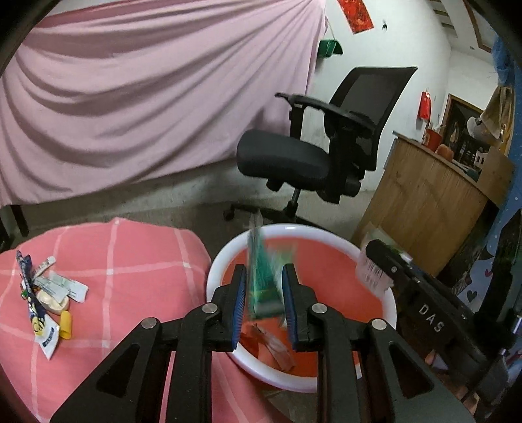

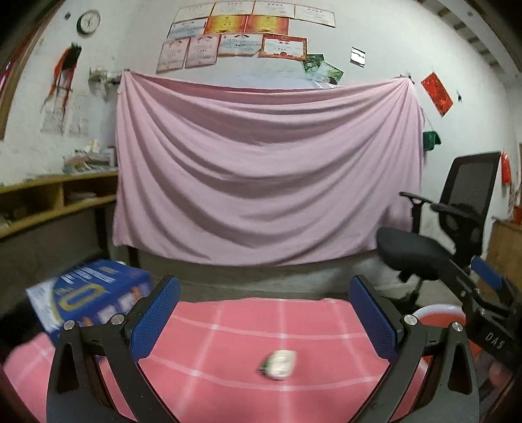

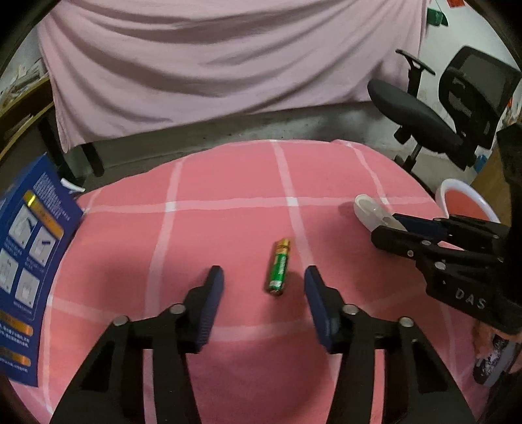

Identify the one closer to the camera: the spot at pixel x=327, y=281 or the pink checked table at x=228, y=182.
the spot at pixel x=327, y=281
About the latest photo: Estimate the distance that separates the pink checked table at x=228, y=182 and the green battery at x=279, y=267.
9.2 centimeters
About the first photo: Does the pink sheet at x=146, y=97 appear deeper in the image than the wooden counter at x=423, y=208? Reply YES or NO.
YES
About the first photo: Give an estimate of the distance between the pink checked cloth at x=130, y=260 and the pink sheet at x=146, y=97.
78.0 centimeters
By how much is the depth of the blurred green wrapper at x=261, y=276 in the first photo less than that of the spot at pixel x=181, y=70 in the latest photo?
46.8 centimeters
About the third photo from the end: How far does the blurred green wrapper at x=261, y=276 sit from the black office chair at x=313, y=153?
73.2 centimeters
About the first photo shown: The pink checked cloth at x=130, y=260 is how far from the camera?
22.9 centimeters
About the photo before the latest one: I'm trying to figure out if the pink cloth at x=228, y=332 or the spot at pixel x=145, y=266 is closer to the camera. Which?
the pink cloth at x=228, y=332
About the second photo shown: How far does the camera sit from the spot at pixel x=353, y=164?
98.1 centimeters
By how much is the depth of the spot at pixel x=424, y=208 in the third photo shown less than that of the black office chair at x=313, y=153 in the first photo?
57.2 centimeters
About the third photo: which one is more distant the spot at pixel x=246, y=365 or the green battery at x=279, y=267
the green battery at x=279, y=267
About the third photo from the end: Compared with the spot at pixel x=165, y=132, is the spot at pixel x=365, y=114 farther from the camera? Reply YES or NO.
NO
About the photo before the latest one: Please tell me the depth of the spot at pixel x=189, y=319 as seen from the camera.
28.0 centimeters
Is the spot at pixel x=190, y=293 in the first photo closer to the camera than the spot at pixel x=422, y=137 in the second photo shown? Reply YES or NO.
YES
